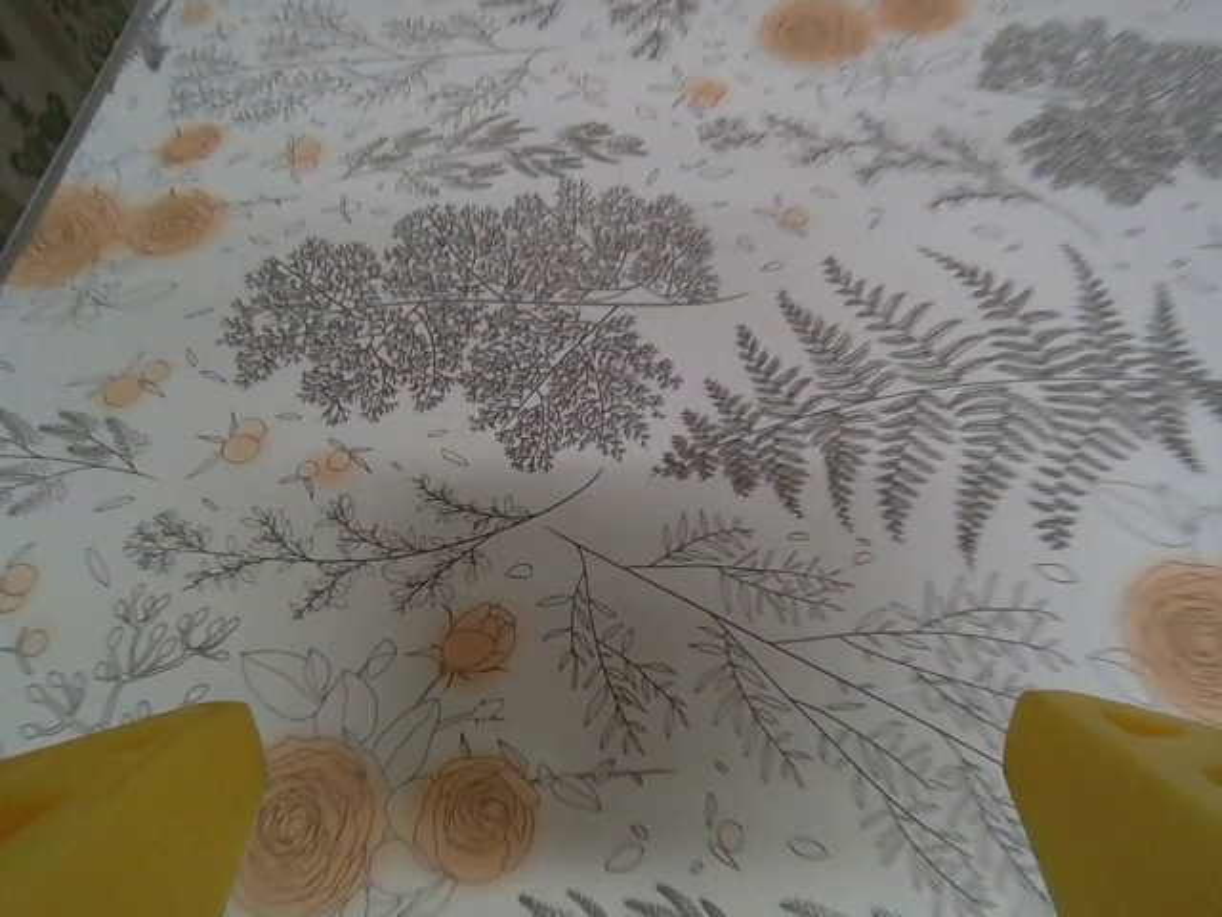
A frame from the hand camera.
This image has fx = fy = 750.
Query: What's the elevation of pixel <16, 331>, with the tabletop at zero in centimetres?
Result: 0.0 centimetres
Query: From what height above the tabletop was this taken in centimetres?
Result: 18.4 centimetres
